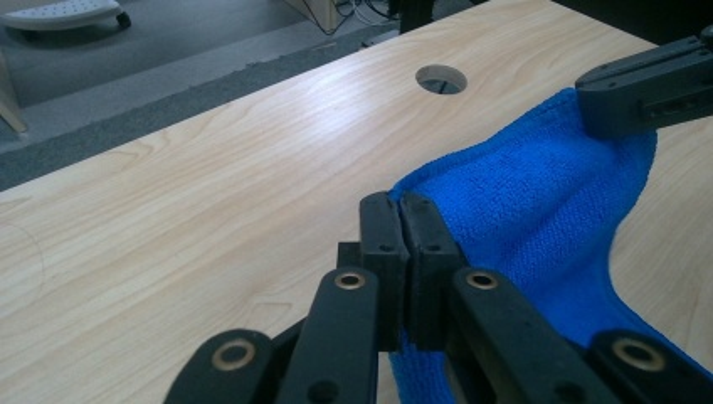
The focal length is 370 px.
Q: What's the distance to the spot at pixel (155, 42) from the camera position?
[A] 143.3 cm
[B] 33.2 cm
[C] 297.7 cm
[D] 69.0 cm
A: [A]
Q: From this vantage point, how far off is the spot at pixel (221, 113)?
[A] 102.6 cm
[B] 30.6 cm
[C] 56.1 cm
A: [B]
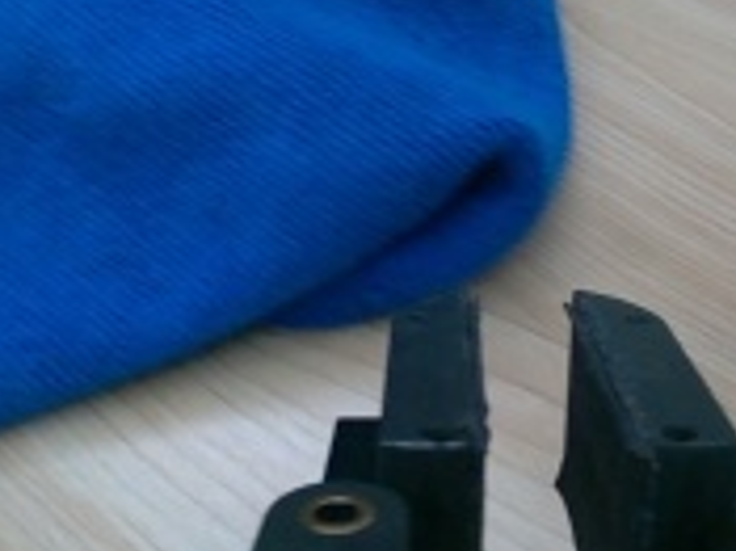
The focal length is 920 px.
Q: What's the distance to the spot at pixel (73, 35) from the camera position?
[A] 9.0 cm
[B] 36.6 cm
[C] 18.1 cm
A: [C]
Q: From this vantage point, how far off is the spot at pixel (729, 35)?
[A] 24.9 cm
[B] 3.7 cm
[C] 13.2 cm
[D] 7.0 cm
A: [A]
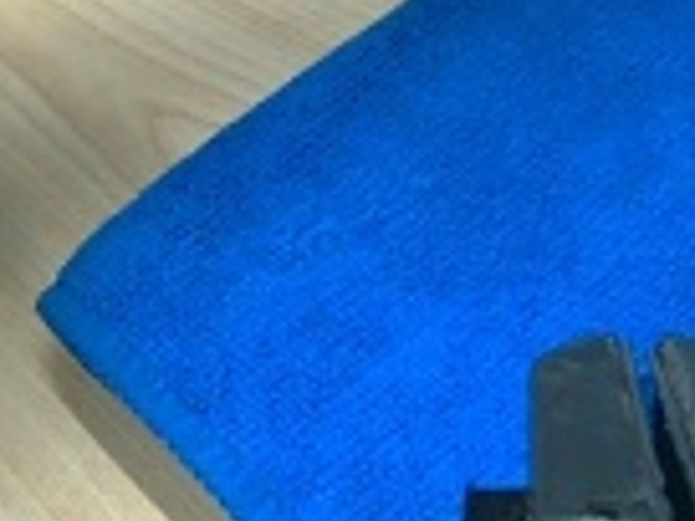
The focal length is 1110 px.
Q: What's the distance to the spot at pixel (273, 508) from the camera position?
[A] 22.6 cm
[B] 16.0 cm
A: [B]
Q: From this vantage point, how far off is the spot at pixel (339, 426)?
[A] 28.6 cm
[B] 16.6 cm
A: [B]
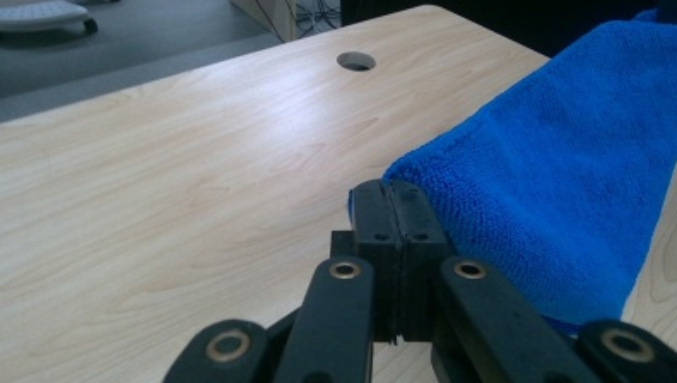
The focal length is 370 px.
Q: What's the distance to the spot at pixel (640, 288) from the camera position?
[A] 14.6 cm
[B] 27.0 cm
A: [B]
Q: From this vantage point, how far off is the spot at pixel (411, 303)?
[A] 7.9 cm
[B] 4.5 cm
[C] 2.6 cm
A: [A]
